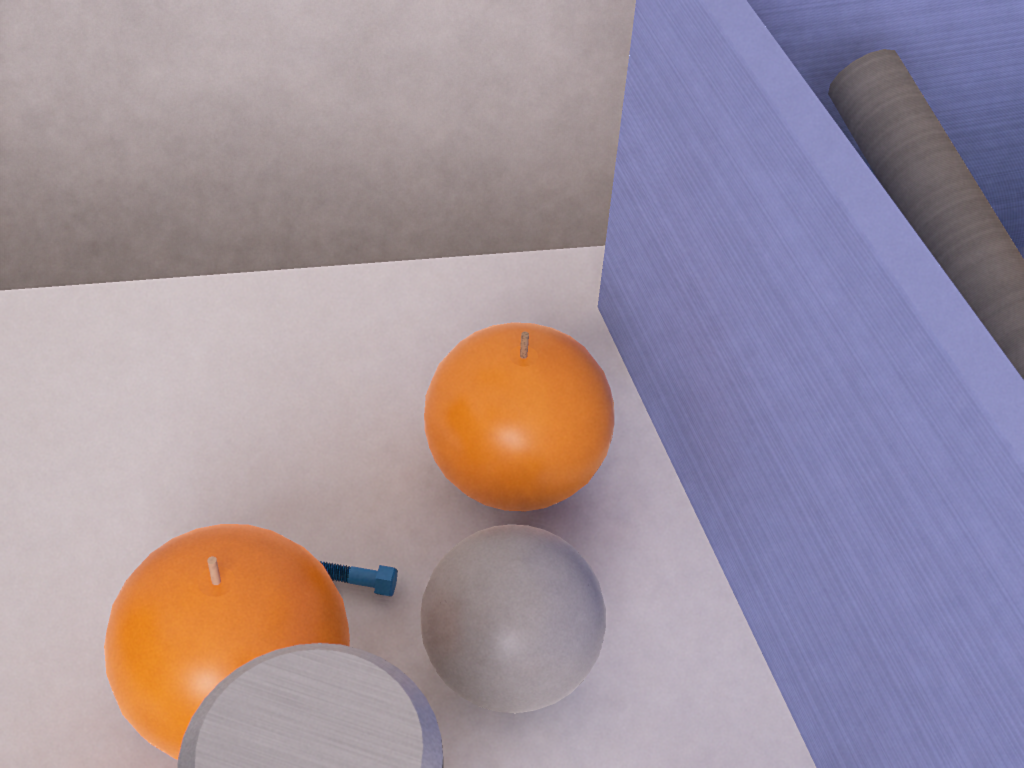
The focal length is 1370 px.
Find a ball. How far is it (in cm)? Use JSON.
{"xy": [513, 618], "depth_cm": 39.0}
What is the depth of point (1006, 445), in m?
0.288
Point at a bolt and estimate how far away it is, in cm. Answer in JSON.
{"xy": [365, 577], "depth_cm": 45.1}
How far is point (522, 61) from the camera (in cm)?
77.7
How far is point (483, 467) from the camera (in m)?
0.445
